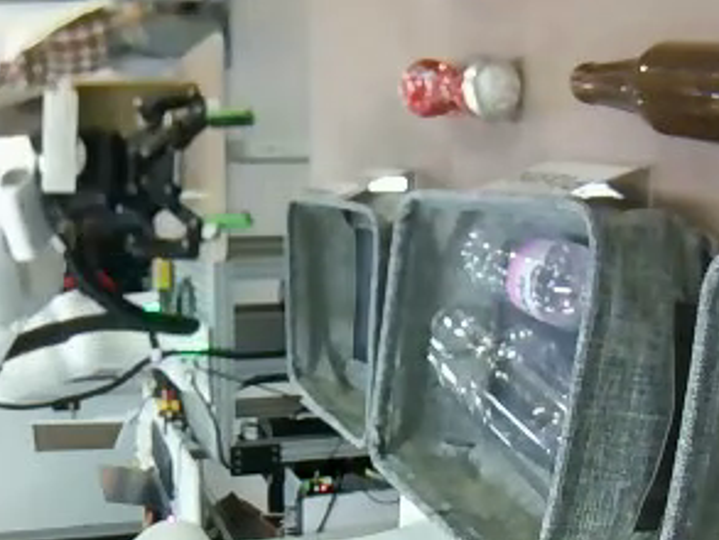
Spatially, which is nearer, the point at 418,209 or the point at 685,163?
the point at 685,163

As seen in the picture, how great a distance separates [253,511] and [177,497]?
0.290 m

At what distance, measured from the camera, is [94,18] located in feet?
15.676

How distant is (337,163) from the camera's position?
1089 mm

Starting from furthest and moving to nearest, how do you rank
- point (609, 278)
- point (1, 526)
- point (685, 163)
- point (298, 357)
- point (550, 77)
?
point (1, 526) → point (298, 357) → point (550, 77) → point (685, 163) → point (609, 278)

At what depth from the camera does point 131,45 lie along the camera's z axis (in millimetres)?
4915

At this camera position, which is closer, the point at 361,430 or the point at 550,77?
the point at 550,77

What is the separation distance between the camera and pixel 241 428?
8.417ft

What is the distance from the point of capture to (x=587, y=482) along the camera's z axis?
463 millimetres

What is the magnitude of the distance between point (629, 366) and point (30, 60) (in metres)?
4.650

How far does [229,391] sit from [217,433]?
0.118 meters

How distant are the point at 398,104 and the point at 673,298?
496mm

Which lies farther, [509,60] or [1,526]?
[1,526]

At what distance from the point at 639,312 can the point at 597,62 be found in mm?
176

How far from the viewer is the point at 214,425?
2.331 metres

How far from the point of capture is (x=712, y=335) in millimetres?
391

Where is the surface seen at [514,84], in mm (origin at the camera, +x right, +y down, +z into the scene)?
(123, -146, 686)

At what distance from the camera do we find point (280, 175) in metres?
3.135

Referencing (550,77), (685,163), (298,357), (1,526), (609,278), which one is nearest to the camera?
(609,278)

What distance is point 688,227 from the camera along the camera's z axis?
49.5 cm

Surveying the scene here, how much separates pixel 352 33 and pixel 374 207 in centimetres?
32.2

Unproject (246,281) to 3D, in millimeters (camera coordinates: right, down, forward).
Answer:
(-297, 28, 2347)

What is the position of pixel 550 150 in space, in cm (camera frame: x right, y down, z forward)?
(14.4, -9.0, 65.9)
